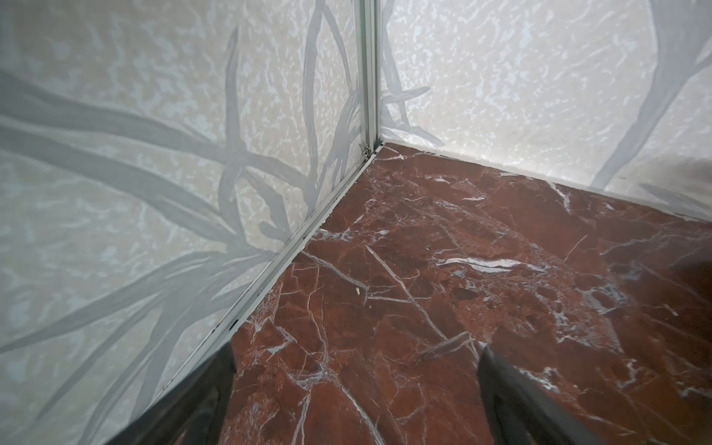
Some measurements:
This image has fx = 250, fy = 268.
Guess how far the spot at (652,139) is from the lens. Measure in mm. ~333 millimetres
Guess how far the spot at (508,105) is from the lens. Measure in mm. ~390 millimetres
Guess how far the spot at (526,231) is from the lens. Measure in mm. ~331 millimetres
Guess how far the spot at (557,211) is from the lens. Measure in mm. ~350 millimetres
Guess how far the spot at (315,86) is from the lens. Measure in mm. ~365 millimetres
Guess how far the spot at (394,279) is from the lens. Measure in mm. ~302 millimetres
